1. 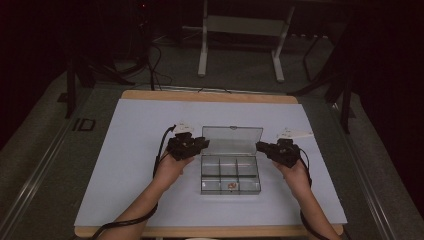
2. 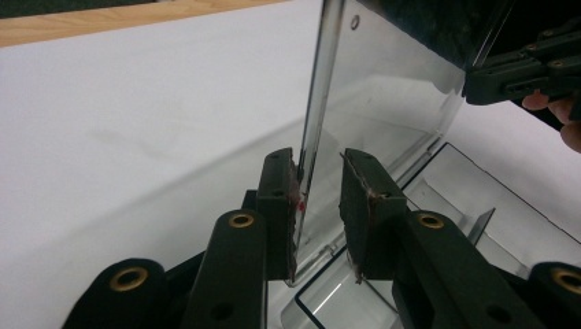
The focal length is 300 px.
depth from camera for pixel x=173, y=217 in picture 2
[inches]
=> 7.3
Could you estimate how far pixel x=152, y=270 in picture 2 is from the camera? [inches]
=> 2.4
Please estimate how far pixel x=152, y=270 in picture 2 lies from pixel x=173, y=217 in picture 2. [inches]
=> 5.2
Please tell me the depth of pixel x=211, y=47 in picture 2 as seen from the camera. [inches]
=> 12.3
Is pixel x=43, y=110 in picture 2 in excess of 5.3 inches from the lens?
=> Yes.
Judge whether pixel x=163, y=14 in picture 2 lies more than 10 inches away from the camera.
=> Yes.
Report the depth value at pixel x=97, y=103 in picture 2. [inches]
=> 8.9
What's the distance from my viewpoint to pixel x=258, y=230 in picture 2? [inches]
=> 2.8
